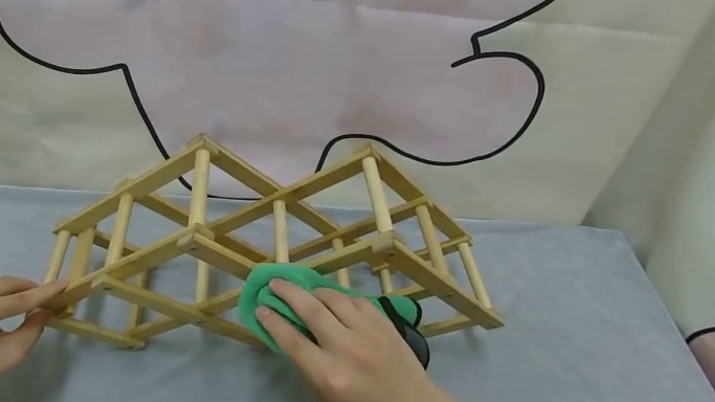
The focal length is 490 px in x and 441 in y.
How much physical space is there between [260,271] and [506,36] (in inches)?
15.88

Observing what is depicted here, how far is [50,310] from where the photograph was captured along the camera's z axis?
41.6 cm

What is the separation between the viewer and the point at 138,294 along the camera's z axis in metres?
0.40

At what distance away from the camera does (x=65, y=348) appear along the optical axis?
476 millimetres

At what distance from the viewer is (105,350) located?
1.589 feet

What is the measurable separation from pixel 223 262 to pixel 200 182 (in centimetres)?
7.8

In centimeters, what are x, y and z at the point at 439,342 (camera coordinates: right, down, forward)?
(9.7, 18.8, 60.2)

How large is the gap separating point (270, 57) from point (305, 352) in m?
0.39

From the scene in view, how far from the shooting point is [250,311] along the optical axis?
14.73 inches

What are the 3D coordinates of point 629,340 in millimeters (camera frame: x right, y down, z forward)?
(335, 194, 666)

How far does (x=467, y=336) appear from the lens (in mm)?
613

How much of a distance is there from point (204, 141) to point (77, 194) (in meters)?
0.34

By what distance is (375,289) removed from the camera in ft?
2.03

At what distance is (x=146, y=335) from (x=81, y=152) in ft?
0.97

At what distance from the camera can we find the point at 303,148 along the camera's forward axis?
66.2 cm

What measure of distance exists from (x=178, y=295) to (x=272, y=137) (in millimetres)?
257

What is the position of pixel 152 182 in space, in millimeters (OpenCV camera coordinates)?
(-196, -20, 444)

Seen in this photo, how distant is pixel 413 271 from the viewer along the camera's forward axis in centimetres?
41.1
